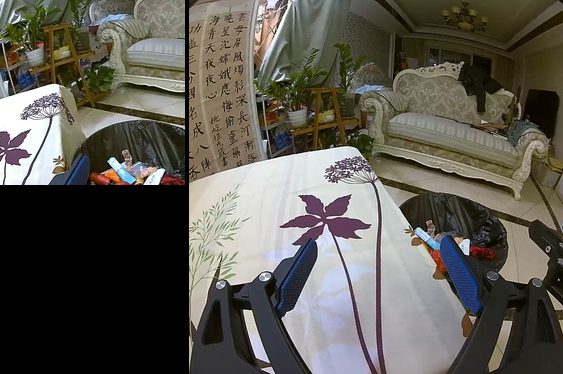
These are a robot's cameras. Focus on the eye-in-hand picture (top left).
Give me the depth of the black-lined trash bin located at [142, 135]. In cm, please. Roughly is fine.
42 cm.
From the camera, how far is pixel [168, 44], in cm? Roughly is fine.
144 cm.
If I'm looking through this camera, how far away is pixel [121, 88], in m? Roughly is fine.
1.86 m.
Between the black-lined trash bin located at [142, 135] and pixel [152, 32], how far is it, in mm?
1844 mm.
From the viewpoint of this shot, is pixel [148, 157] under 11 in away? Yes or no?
No.
